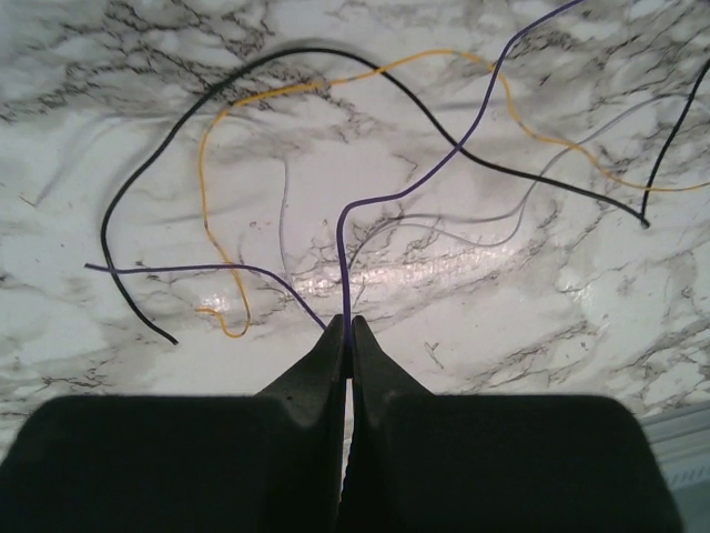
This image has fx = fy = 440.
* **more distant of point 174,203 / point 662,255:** point 662,255
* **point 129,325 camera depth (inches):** 10
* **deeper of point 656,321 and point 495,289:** point 656,321
